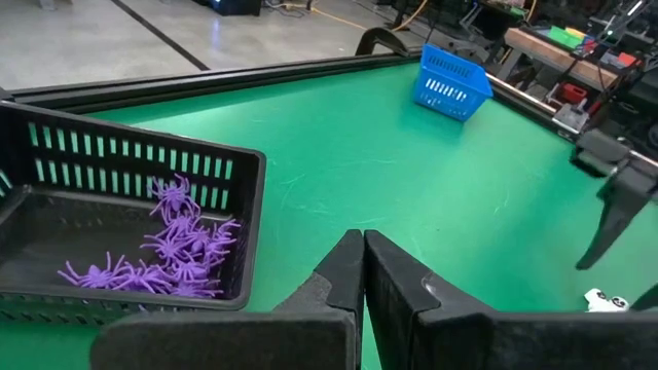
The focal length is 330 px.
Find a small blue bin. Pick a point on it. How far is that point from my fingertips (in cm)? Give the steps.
Where the fingertips would meet: at (363, 247), depth ~ 11.0 cm
Small blue bin: at (450, 83), depth ~ 49.7 cm
Forward = object depth - fingertip depth = 49.7 - 11.0 = 38.7 cm
Right of the fingertips ~ 16.8 cm
Down from the fingertips ~ -17.7 cm
Total distance = sqrt(forward**2 + right**2 + down**2) = sqrt(38.7**2 + 16.8**2 + (-17.7)**2) = 45.8 cm
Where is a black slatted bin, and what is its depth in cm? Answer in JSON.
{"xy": [135, 169], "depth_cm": 20.8}
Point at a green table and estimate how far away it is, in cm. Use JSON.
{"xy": [412, 163], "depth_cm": 38.2}
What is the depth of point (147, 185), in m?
0.215
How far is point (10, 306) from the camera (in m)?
0.138
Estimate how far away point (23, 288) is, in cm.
12.9
